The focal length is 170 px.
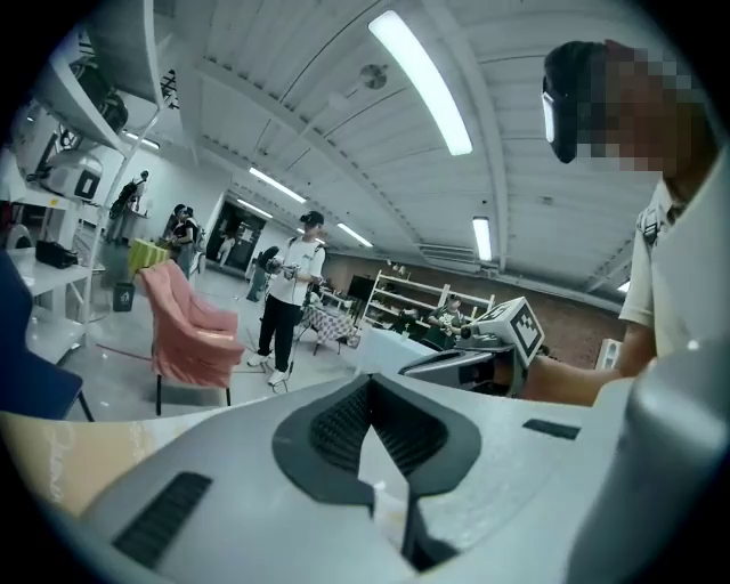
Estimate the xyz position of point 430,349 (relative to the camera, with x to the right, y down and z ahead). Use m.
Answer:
(0.819, 0.755, 2.062)

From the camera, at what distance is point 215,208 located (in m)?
3.397

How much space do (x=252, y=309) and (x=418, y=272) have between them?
434.0 centimetres

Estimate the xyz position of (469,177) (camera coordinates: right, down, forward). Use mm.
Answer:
(1282, -1411, 1736)

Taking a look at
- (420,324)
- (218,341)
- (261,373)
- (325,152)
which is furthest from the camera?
(420,324)

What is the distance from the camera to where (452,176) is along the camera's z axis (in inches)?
72.86

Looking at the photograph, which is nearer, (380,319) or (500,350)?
(500,350)

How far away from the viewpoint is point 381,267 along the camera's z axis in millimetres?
5237

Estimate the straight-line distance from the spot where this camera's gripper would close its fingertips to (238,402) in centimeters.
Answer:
165.2

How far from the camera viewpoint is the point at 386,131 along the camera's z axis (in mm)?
1563

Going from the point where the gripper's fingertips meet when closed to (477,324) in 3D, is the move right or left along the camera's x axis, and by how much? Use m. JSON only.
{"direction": "right", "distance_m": 0.151}

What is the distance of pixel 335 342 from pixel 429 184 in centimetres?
334.3

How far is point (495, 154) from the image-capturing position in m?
1.098

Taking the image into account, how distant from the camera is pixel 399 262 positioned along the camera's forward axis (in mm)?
4990

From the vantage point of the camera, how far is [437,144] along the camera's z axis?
148.7 centimetres

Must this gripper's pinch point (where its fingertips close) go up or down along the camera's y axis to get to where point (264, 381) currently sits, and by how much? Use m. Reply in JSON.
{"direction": "down", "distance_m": 0.861}

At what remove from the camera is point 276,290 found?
5.203 ft

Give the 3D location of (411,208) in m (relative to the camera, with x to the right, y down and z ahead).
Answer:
(0.836, -1.536, 2.984)

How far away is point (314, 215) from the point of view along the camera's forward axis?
62.40 inches

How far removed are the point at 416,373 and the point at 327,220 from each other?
4.926m

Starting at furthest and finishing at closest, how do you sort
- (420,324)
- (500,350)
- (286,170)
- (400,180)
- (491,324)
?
(420,324) → (286,170) → (400,180) → (491,324) → (500,350)

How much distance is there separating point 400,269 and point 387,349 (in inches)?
121.53

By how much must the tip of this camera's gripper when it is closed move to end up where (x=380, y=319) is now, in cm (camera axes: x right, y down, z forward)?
(38.5, 76.9, 463.4)

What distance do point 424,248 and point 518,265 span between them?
7.114 feet

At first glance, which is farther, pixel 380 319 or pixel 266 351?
pixel 380 319

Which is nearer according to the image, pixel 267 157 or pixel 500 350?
pixel 500 350

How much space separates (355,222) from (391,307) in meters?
2.557
